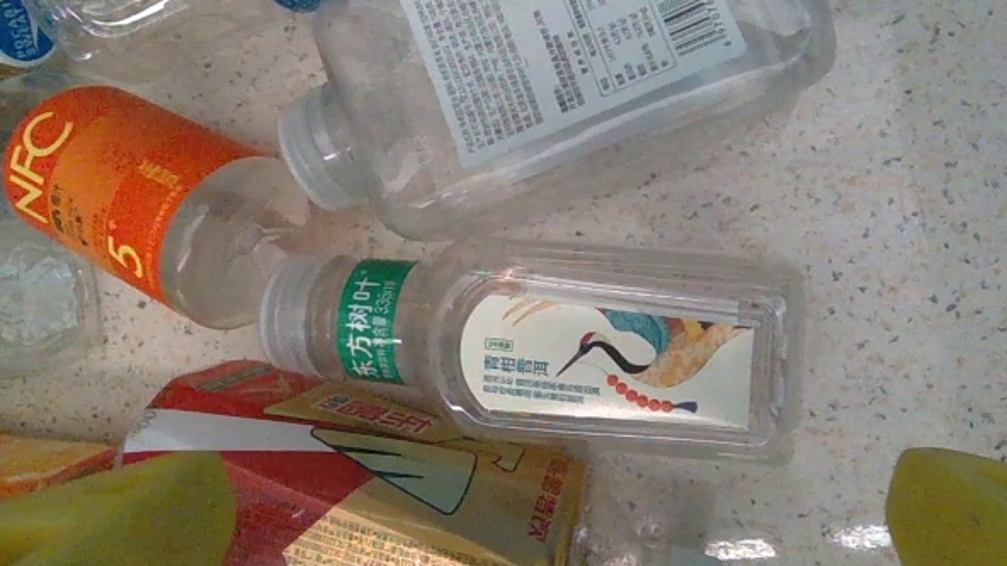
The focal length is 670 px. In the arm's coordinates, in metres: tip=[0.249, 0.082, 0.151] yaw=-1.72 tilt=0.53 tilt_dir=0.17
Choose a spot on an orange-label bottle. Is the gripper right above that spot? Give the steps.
Orange-label bottle: pixel (104, 165)
Going straight down, the gripper lands at: (613, 382)
Gap right in the picture ~ -0.152 m
Gap up in the picture ~ 0.063 m
Picture right, in the arm's axes = (cos(yaw), sin(yaw)) = (cos(-1.72), sin(-1.72)) = (-0.149, -0.989)
Picture up, in the arm's axes = (-sin(yaw), cos(yaw)) = (0.989, -0.149)
Move = gap right * picture right + gap up * picture up = -0.152 * (-0.149, -0.989) + 0.063 * (0.989, -0.149) = (0.085, 0.141) m
Goal = tip + move = (0.249, 0.082) + (0.085, 0.141) = (0.334, 0.223) m
Distance to move = sqrt(0.085**2 + 0.141**2) = 0.165 m
Lined up (within 0.02 m)? 0.165 >= 0.02, so no
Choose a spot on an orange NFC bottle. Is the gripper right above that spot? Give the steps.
Orange NFC bottle: pixel (172, 204)
Going straight down, the gripper lands at: (613, 382)
Gap right in the picture ~ -0.126 m
Gap up in the picture ~ 0.050 m
Picture right, in the arm's axes = (cos(yaw), sin(yaw)) = (cos(-1.72), sin(-1.72)) = (-0.149, -0.989)
Picture up, in the arm's axes = (-sin(yaw), cos(yaw)) = (0.989, -0.149)
Move = gap right * picture right + gap up * picture up = -0.126 * (-0.149, -0.989) + 0.050 * (0.989, -0.149) = (0.068, 0.117) m
Goal = tip + move = (0.249, 0.082) + (0.068, 0.117) = (0.317, 0.199) m
Distance to move = sqrt(0.068**2 + 0.117**2) = 0.135 m
Lined up (within 0.02 m)? 0.135 >= 0.02, so no
